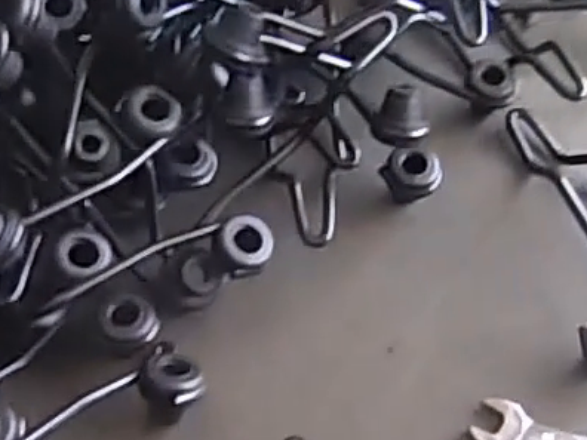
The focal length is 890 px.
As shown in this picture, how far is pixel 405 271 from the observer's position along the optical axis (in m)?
0.518

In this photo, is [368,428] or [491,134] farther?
[491,134]

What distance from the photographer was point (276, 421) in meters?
0.462

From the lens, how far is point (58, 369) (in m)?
0.543

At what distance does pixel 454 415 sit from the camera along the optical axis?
45.8cm

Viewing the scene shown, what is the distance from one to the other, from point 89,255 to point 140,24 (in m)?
0.130

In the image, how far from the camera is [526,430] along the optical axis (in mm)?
443

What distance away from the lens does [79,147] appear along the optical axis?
46.7 cm

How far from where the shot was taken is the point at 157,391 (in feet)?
1.455

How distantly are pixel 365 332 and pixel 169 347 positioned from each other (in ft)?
0.357

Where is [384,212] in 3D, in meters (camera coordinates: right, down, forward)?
(0.057, -0.004, 0.553)

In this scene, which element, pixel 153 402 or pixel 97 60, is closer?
pixel 153 402

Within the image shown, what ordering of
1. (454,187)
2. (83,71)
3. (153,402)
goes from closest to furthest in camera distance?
(153,402)
(83,71)
(454,187)

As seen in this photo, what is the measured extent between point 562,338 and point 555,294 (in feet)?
0.084

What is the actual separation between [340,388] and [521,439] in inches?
3.89

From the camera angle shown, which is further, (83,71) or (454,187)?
(454,187)

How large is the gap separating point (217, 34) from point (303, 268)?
14.3 cm

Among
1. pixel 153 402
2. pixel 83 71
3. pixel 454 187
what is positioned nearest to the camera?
pixel 153 402

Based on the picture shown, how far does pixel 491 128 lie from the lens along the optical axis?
584 millimetres

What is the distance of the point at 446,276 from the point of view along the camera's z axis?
0.510 meters

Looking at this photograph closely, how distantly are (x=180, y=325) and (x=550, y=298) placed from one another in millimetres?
207

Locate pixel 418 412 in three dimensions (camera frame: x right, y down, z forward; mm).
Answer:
(66, 102, 462)

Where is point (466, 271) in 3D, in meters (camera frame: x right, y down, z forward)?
(0.100, 0.030, 0.508)
